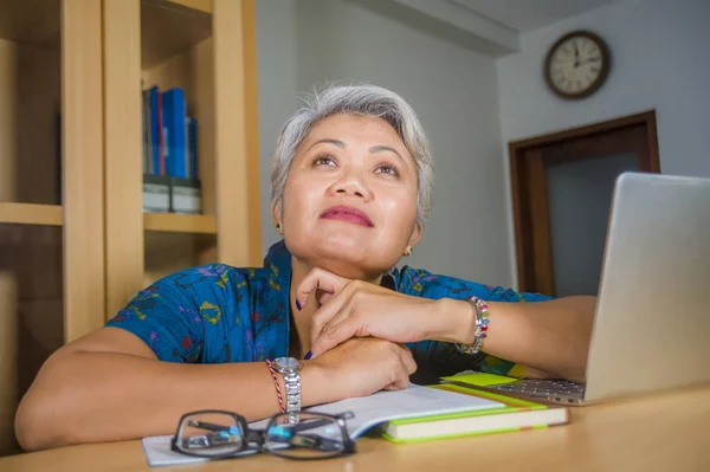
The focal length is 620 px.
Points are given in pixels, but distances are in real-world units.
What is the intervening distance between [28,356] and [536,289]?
3319 millimetres

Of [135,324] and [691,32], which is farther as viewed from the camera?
[691,32]

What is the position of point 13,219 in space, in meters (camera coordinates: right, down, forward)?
(-0.72, -0.03, 1.30)

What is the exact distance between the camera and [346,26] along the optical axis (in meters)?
3.09

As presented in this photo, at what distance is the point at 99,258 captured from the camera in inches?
55.1

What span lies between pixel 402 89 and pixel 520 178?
43.7 inches

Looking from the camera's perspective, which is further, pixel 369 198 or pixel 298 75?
pixel 298 75

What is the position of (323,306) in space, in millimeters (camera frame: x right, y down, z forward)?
(-49, 112, 972)

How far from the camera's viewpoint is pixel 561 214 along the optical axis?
3926 mm

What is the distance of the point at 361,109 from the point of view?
4.02ft

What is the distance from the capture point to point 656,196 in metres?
0.70

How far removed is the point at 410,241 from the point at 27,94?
885 mm

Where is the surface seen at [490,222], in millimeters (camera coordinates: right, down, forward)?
(853, -82, 3883)

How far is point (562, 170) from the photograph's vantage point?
12.9 feet

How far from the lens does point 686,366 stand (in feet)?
2.71

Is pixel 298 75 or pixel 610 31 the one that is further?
pixel 610 31

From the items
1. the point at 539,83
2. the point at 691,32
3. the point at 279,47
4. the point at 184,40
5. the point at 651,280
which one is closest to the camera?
the point at 651,280

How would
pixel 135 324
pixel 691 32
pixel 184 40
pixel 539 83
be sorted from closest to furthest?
pixel 135 324 < pixel 184 40 < pixel 691 32 < pixel 539 83

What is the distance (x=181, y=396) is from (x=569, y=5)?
3.51 m

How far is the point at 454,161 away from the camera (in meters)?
3.66

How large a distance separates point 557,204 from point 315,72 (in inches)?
75.3

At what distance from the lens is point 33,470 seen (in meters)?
0.57

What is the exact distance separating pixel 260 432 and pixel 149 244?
3.40 ft
